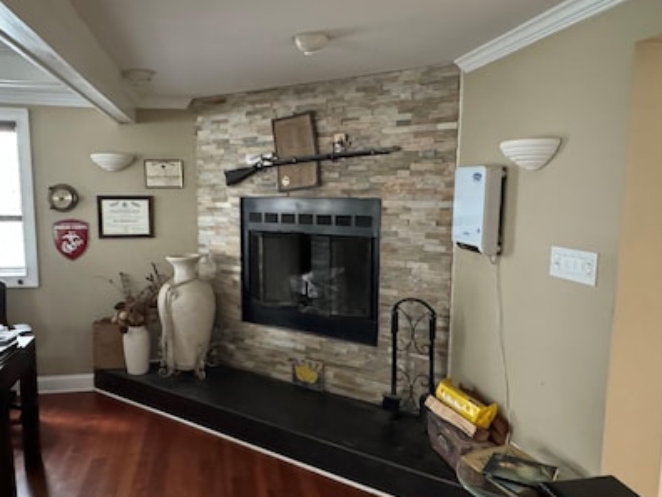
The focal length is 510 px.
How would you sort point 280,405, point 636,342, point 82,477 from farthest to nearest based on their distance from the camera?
point 280,405 → point 82,477 → point 636,342

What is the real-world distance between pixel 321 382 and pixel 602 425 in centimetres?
191

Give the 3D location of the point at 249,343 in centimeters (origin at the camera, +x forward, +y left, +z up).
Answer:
(381, 61, -71)

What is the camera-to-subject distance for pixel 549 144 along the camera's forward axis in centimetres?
212

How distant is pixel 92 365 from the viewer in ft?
13.0

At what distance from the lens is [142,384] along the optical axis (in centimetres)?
362

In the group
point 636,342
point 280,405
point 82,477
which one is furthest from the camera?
point 280,405

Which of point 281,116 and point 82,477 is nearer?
point 82,477

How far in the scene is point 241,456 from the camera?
9.87ft

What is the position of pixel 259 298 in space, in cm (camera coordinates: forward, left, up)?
(376, 53, -37)

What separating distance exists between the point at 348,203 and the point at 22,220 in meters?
2.43

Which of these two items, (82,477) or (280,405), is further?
(280,405)

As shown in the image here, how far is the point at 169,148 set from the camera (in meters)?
3.94

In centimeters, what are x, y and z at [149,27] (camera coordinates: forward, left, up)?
(227, 81, 98)

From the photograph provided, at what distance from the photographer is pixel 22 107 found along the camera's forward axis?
3640 millimetres

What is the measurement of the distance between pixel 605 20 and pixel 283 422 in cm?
252

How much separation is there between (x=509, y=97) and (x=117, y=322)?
300 cm

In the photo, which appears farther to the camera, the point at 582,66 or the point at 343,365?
the point at 343,365

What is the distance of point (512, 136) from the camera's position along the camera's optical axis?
242 centimetres

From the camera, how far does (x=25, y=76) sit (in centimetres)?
289

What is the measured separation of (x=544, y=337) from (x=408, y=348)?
1.03 meters

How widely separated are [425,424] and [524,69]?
193 centimetres

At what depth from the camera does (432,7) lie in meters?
2.03
